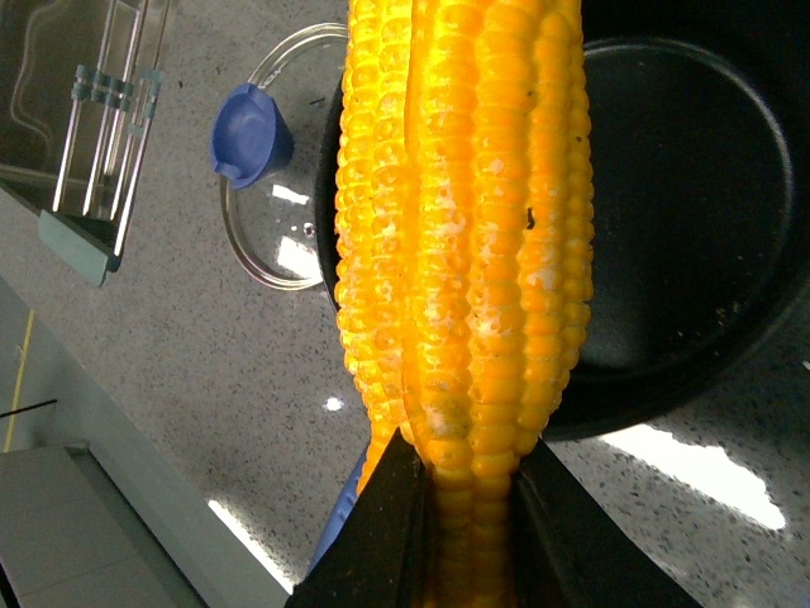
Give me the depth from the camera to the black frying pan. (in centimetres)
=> about 19.7 centimetres
